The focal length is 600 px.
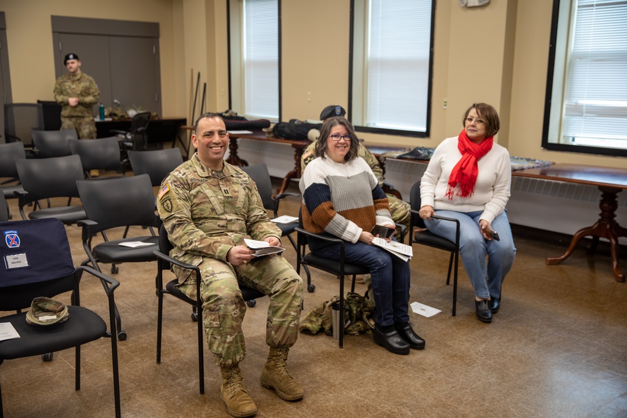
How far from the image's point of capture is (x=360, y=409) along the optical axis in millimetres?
2623

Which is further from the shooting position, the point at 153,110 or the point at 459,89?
the point at 153,110

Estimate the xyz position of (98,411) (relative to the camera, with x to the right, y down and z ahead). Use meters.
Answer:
(-0.92, 0.87, 2.58)

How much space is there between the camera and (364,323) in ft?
11.2

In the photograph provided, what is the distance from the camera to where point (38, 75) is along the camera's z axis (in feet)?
29.1

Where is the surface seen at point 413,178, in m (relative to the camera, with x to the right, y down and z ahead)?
(1.06, -0.32, 6.39)

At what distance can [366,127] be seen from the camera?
7.23 meters

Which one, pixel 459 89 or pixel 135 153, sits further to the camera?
pixel 459 89

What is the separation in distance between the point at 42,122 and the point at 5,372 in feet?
19.6

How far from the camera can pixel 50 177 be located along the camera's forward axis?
4402 mm

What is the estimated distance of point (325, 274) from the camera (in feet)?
14.6

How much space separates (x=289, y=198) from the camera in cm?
729

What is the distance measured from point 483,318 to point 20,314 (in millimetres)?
2502

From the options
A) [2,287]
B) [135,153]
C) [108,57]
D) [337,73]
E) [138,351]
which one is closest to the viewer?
[2,287]

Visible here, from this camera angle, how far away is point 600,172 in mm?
4715

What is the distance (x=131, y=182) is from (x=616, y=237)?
3.57 meters

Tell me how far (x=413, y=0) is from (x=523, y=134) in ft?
6.59

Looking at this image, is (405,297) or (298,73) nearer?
(405,297)

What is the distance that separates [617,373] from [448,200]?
4.52 ft

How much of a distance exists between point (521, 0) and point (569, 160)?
1.50m

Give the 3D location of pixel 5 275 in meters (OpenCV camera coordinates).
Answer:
(-1.27, 0.28, 2.49)

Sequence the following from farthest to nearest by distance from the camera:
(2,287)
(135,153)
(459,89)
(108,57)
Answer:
1. (108,57)
2. (459,89)
3. (135,153)
4. (2,287)

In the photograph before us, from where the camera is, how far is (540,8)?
17.5 feet
